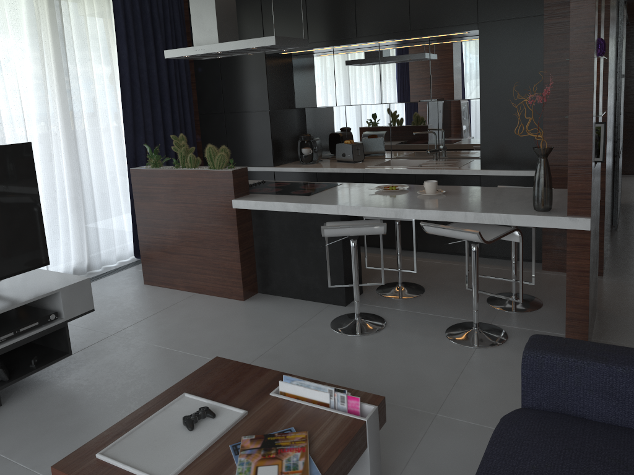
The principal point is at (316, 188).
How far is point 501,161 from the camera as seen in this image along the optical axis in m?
4.37

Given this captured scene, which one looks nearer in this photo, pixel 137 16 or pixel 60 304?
pixel 60 304

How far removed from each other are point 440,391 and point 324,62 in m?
3.72

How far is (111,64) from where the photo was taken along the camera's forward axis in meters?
4.98

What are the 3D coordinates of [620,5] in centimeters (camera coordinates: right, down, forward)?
(276, -167, 498)

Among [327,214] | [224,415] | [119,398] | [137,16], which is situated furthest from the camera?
[137,16]

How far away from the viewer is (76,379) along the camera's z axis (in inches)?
117

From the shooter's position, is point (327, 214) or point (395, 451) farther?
point (327, 214)

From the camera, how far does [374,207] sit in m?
3.28

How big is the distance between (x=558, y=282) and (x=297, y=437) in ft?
9.32

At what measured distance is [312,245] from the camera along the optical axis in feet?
12.5

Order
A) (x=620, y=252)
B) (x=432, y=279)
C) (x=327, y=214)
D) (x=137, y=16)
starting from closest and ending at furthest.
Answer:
(x=327, y=214) < (x=432, y=279) < (x=620, y=252) < (x=137, y=16)

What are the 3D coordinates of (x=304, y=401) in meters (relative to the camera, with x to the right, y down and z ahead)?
(-0.05, 0.79, 2.02)

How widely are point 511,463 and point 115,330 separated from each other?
2.74m

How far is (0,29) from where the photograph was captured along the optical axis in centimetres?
415

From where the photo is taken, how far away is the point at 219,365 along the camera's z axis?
232 centimetres

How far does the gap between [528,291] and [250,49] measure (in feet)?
8.60

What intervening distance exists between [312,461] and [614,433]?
0.97m

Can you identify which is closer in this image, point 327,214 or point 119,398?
point 119,398

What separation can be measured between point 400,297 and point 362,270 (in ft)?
2.27

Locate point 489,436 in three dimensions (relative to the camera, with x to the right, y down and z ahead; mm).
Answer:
(716, 1032, 2272)

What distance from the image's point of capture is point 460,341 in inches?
123

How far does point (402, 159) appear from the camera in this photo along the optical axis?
211 inches
